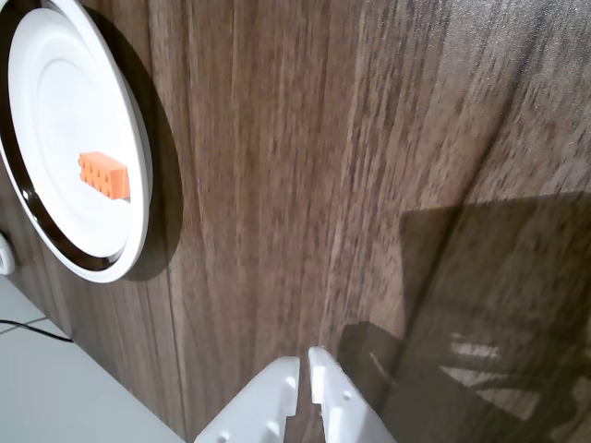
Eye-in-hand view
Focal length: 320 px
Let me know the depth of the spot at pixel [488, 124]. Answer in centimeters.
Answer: 9.2 centimeters
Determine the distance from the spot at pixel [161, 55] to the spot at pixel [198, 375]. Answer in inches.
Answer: 8.4 inches
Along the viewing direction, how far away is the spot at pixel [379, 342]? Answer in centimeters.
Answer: 13.8 centimeters
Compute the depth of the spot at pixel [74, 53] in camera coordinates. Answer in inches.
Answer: 7.1 inches
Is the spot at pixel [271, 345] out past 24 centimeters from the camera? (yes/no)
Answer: no
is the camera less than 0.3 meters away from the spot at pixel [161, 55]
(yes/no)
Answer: yes
